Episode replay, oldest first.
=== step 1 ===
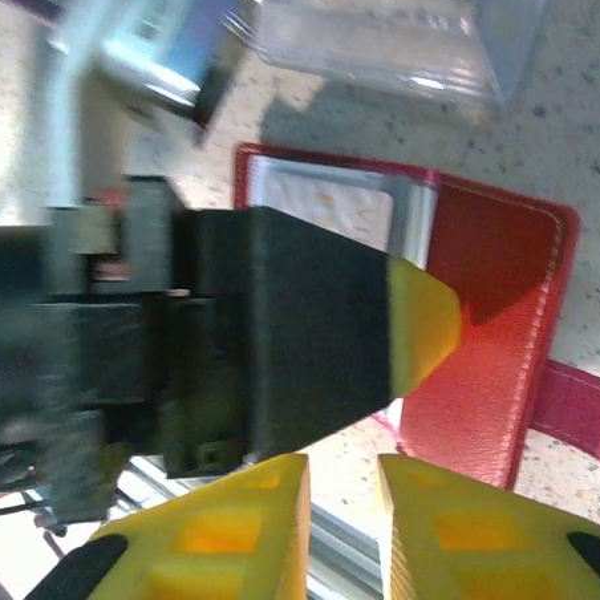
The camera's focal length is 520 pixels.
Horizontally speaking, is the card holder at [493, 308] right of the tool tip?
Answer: Yep.
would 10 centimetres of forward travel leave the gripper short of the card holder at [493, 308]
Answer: Nope.
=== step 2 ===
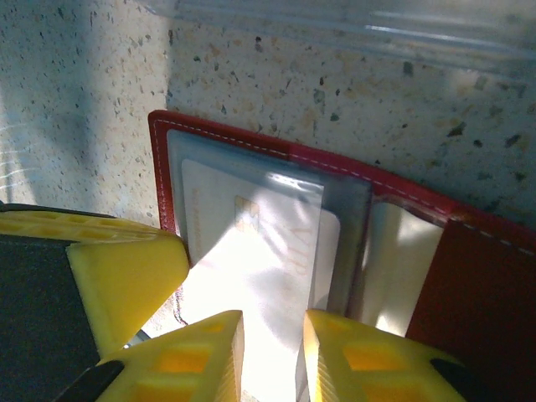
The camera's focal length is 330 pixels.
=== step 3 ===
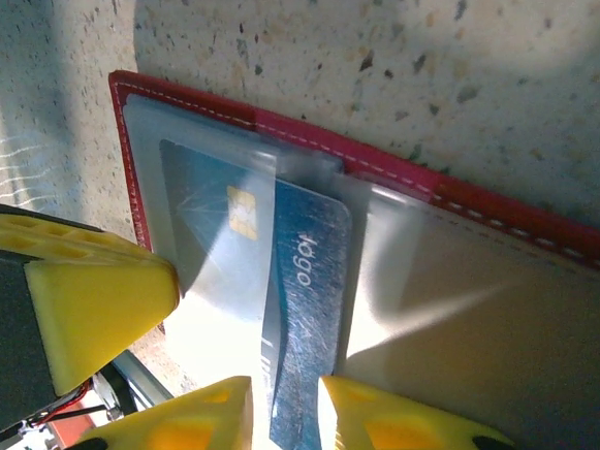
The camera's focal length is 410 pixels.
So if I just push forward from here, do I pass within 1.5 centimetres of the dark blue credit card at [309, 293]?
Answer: Nope.
